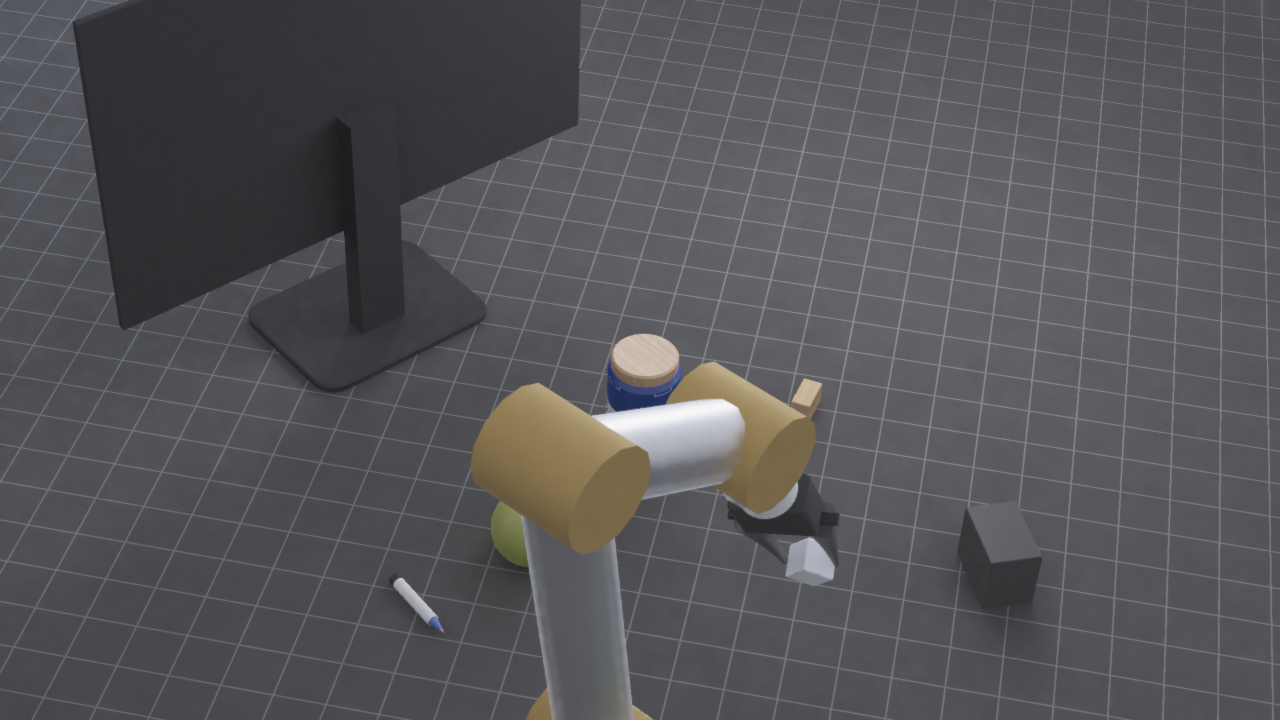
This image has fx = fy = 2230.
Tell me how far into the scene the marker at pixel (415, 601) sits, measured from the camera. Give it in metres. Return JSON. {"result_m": 2.11}
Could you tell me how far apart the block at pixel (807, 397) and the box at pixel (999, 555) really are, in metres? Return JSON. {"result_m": 0.31}
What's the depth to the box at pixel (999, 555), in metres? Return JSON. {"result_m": 2.11}
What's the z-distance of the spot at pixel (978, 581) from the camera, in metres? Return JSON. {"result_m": 2.14}
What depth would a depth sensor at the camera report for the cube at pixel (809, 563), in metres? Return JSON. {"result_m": 1.99}
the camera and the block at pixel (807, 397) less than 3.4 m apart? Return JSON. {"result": true}
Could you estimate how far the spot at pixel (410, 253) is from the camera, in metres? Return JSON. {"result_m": 2.50}
